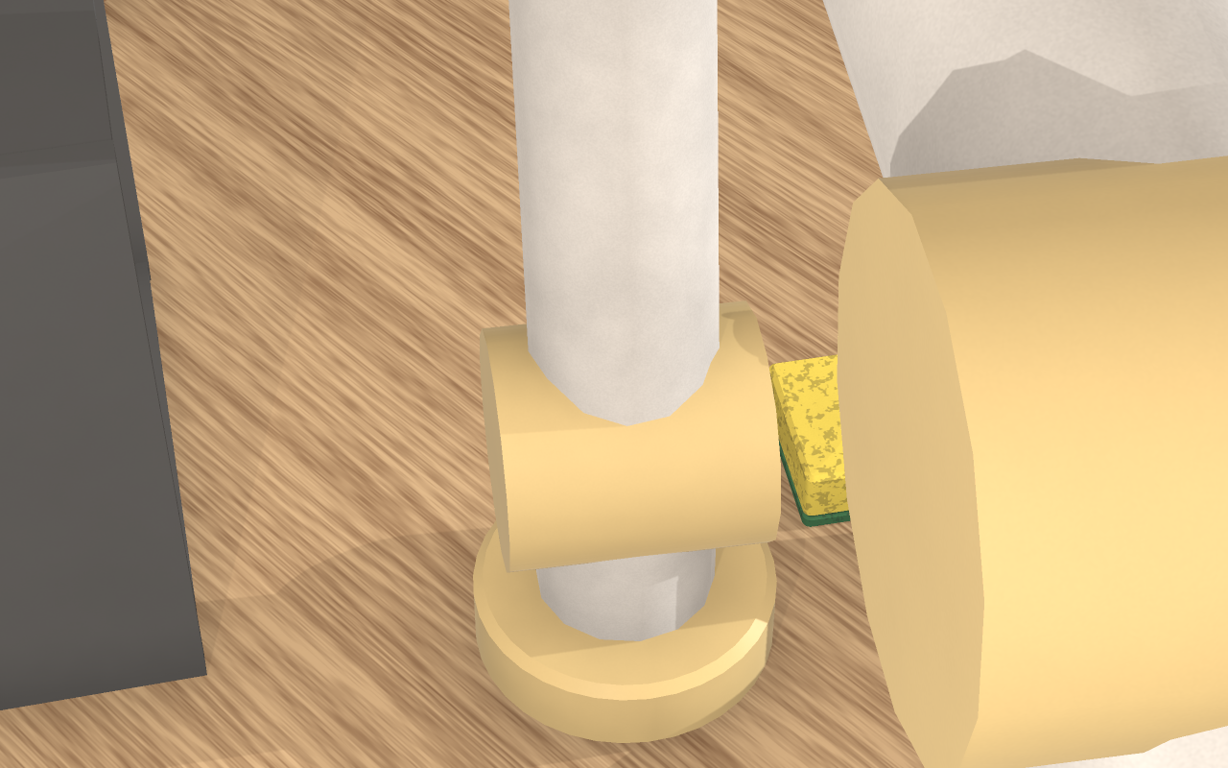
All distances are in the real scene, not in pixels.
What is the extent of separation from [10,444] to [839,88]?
0.51m

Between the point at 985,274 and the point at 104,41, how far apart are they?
776 millimetres

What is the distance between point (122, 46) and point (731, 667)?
0.50 m

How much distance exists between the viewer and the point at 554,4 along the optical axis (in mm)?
826

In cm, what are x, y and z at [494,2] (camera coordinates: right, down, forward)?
(-6.1, -19.4, 131.9)

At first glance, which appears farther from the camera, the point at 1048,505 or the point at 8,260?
the point at 8,260

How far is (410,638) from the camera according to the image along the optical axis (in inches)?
40.67

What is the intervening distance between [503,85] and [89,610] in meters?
0.40

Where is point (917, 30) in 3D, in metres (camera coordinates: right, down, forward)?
(0.049, -0.057, 0.419)

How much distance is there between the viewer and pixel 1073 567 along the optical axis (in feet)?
1.15

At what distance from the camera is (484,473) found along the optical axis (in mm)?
1095

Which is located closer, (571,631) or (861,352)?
(861,352)

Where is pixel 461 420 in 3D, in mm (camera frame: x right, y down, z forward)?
(-65, 16, 1116)

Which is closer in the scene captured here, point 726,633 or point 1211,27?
point 1211,27

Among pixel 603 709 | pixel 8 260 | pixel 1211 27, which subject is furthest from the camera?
pixel 603 709

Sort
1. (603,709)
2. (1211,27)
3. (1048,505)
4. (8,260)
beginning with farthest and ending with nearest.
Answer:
(603,709) → (8,260) → (1211,27) → (1048,505)

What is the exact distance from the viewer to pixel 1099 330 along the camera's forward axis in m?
0.35

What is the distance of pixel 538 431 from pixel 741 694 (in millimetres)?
161

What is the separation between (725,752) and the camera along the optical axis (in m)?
0.99

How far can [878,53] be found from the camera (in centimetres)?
42.9

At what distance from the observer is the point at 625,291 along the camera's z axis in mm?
880

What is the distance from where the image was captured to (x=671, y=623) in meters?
0.99

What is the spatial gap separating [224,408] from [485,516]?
13.0 cm
